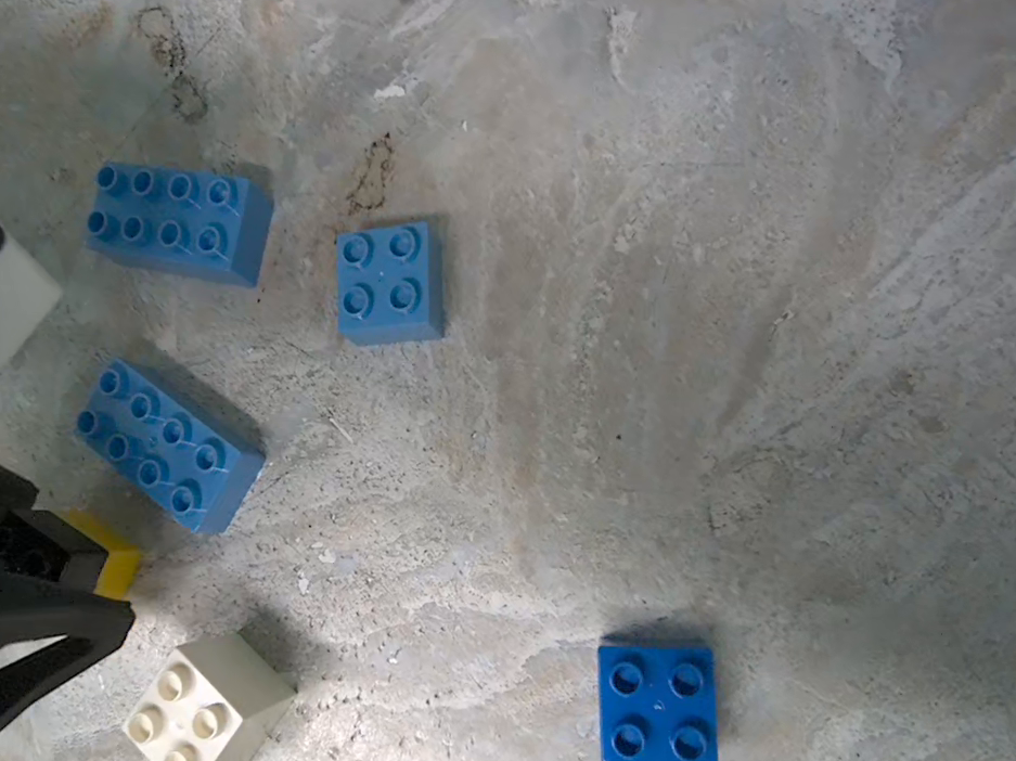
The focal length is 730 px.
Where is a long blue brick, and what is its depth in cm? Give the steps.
Position in the image: (168, 446)
Edge pixels: (91, 394), (240, 502)
Apparent size = sqrt((240 - 91)**2 + (502 - 394)**2) = 184 px
Actual size ~ 6.7 cm
Depth = focal length * actual size / apparent size = 730 * 6.7 / 184 = 26.6 cm
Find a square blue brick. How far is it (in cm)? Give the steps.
Position in the image: (393, 306)
Edge pixels: (338, 287), (442, 279)
Apparent size = sqrt((442 - 338)**2 + (287 - 279)**2) = 104 px
Actual size ~ 3.3 cm
Depth = focal length * actual size / apparent size = 730 * 3.3 / 104 = 23.2 cm
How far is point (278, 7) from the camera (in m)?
0.268
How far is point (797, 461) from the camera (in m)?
0.218
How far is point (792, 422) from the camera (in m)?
0.219
